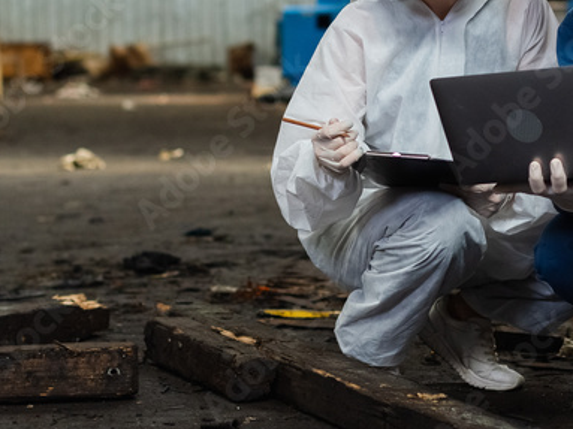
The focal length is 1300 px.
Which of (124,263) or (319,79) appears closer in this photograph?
(319,79)

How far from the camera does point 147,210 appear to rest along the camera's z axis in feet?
23.8

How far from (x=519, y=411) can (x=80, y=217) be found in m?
4.26

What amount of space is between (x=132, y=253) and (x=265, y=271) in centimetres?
81

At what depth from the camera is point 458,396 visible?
330cm

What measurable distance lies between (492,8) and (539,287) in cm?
72

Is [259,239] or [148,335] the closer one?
[148,335]

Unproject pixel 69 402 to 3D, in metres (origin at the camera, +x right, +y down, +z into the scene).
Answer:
(-0.55, 0.48, 3.41)

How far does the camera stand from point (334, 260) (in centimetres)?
333

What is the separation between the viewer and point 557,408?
3.18m

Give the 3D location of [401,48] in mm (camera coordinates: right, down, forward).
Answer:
(287, -414, 3208)

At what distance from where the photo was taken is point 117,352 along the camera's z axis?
3406 millimetres

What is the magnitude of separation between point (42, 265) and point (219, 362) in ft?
7.71

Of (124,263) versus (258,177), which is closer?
(124,263)

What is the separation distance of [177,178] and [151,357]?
5.02 meters

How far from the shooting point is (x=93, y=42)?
1990cm

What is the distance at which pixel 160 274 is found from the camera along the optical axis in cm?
536

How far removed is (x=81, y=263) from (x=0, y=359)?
7.38ft

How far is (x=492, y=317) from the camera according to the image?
11.1 feet

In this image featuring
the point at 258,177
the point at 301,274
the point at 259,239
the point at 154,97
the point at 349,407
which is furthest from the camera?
the point at 154,97

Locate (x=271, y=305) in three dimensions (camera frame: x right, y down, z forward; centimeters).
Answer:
(-5, 32, 461)

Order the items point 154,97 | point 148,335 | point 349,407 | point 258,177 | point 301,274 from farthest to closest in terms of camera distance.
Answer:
point 154,97, point 258,177, point 301,274, point 148,335, point 349,407

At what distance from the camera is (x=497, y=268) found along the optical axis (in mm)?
3238
